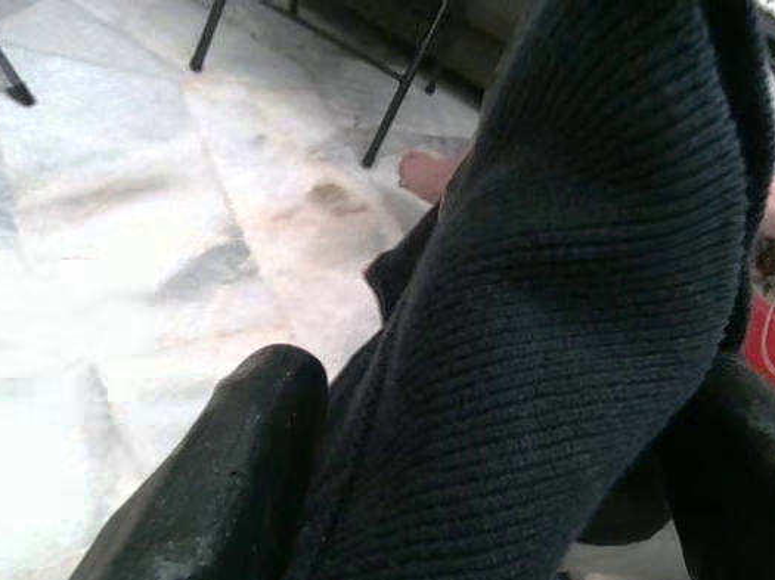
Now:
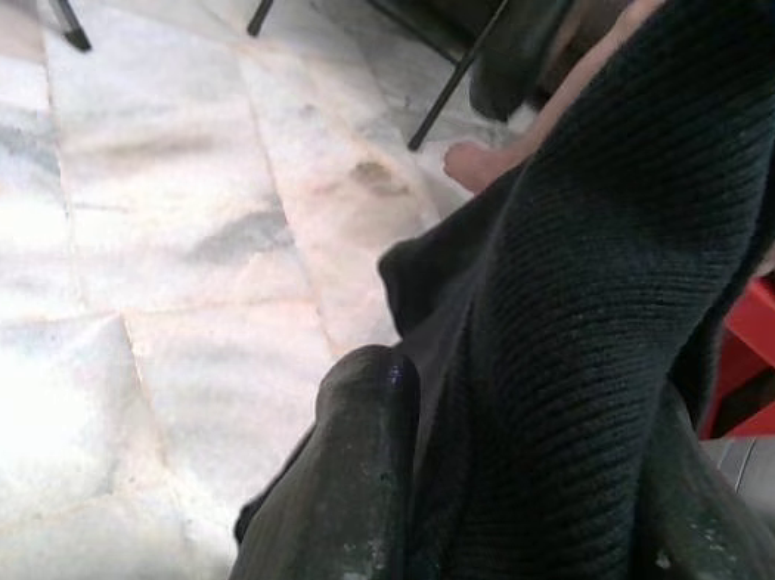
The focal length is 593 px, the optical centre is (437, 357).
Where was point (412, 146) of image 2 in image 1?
[366, 164]
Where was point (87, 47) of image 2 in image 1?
[31, 101]
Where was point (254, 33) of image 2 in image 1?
[197, 68]
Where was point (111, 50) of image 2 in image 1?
[55, 101]
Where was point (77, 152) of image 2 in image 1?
[32, 207]
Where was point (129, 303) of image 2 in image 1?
[98, 349]
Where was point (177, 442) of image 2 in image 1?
hidden
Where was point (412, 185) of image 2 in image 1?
[370, 202]
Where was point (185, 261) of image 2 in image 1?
[151, 302]
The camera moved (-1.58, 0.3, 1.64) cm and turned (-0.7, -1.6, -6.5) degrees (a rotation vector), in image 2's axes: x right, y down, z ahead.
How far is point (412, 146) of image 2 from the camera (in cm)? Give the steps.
Same point in image 1: (366, 164)
Lens distortion: small
Corrected for the turn = (366, 164) rotated by (0.7, 1.6, 6.5) degrees = (405, 151)
Parallax in x = 405 - 412 = -7 px, too small to triangulate
Estimated depth: about 120.7 cm
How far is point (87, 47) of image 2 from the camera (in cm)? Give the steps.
Same point in image 1: (31, 101)
Lens distortion: small
Corrected for the turn = (31, 101) rotated by (0.7, 1.6, 6.5) degrees = (84, 54)
Parallax in y = 54 - 47 = 7 px, too small to triangulate
Estimated depth: about 95.3 cm
